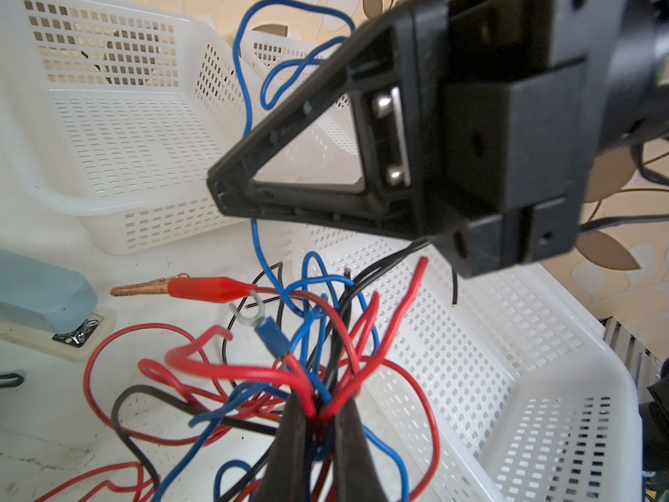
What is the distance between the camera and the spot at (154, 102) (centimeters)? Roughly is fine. 42 cm.
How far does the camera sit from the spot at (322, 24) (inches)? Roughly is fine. 22 in.
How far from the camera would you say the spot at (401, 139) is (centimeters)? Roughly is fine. 9 cm.
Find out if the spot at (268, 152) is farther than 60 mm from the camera Yep.
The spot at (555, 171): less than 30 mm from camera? Nope.
